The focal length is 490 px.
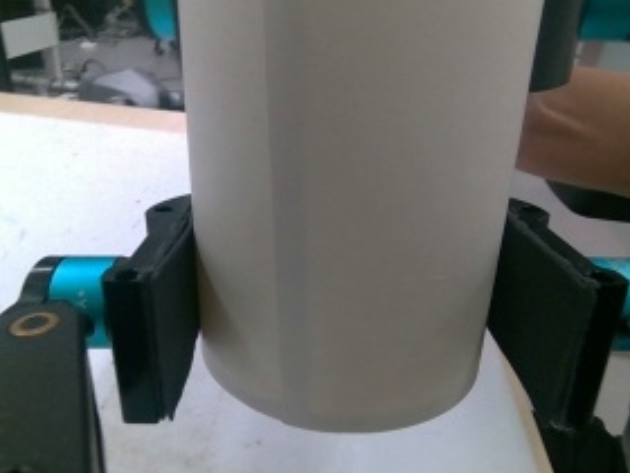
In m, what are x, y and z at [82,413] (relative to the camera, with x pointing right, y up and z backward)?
(-0.026, -0.020, -0.053)

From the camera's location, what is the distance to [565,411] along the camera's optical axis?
78 mm

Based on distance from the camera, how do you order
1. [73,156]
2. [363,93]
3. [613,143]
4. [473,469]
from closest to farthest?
[363,93]
[473,469]
[613,143]
[73,156]

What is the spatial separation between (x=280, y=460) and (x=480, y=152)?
0.576 feet

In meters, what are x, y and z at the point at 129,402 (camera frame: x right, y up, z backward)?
(-0.030, -0.027, -0.079)

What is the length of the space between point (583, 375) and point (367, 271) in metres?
0.037

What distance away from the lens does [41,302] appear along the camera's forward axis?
76 millimetres

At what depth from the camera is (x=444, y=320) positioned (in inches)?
3.20

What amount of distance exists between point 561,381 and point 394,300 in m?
0.029

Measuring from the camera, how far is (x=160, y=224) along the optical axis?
0.091 m

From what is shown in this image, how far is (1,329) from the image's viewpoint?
0.065 meters

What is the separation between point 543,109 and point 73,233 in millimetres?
310

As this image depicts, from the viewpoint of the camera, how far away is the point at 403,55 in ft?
0.204

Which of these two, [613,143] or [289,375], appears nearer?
[289,375]

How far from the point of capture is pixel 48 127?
47.9 centimetres

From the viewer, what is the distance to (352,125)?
66 mm

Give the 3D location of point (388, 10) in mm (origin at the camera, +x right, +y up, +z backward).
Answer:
(9, 28, -60)

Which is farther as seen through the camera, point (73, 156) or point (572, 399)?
point (73, 156)

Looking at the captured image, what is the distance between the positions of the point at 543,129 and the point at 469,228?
0.807 ft

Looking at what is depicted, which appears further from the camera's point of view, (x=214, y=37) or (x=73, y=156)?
(x=73, y=156)

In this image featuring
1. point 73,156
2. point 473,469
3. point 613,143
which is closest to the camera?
point 473,469

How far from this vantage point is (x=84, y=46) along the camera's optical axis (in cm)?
314.7

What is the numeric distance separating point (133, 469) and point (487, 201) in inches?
7.25
